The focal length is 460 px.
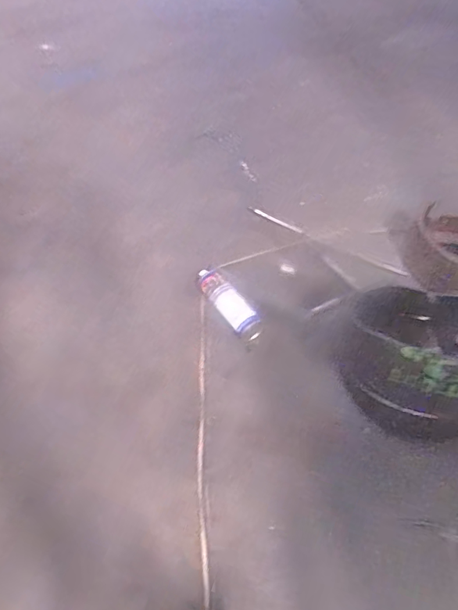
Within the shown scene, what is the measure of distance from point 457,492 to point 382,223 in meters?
0.69

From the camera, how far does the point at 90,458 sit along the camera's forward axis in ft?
2.80

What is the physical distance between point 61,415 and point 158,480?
0.856ft

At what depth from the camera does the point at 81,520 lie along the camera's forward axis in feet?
2.51

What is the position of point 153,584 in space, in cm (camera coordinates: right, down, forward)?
(-11.8, 43.7, 71.2)

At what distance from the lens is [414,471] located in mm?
867

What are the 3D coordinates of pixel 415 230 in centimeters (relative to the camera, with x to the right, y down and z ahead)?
(47.2, -18.9, 115.7)

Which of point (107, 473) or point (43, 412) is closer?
point (107, 473)

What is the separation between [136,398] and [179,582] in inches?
14.36

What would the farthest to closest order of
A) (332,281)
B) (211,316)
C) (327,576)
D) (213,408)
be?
(332,281) > (211,316) > (213,408) > (327,576)

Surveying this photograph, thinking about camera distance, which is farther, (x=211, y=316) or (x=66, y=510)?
(x=211, y=316)

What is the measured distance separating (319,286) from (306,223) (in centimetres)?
22.5

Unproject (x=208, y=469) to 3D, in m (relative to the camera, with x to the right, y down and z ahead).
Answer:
(-0.038, 0.303, 0.841)

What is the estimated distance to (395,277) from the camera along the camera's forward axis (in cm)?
127.2

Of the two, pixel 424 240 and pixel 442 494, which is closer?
pixel 442 494

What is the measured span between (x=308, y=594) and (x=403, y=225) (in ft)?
2.82

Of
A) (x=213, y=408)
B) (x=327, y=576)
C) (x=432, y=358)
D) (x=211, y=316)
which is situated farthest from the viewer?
(x=211, y=316)

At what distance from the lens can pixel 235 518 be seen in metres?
0.78

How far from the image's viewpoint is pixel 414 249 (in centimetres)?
117.6

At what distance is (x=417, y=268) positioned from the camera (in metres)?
1.20

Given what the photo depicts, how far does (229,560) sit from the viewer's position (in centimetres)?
75.0

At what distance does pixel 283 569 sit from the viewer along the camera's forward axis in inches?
29.34

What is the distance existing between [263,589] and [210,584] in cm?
8.6
